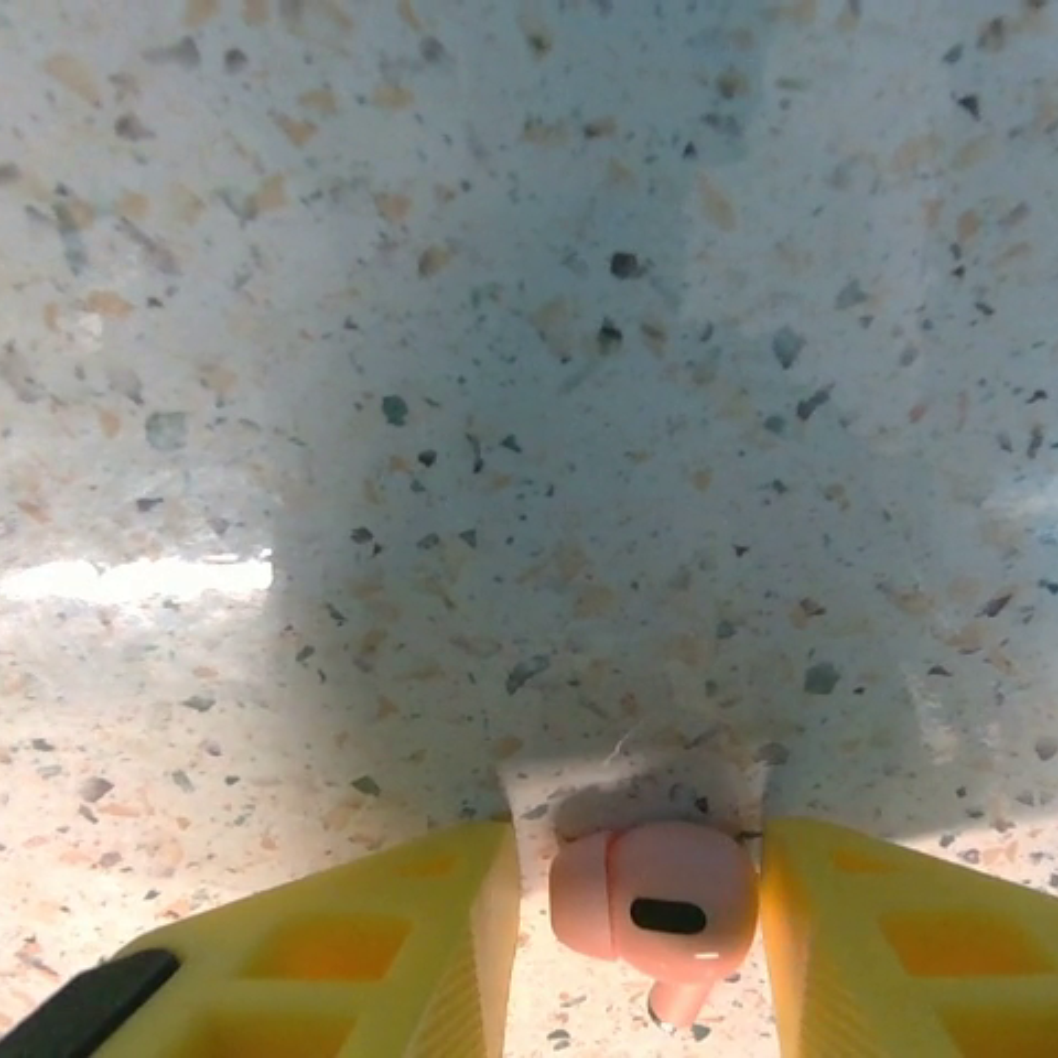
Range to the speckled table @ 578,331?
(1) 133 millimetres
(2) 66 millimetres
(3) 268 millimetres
(2)
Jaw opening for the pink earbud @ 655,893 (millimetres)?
20 millimetres.
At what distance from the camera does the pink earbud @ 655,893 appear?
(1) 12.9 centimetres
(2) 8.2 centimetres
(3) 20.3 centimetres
(2)
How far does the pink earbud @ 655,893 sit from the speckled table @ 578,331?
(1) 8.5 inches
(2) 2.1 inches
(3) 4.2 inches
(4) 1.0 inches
(2)
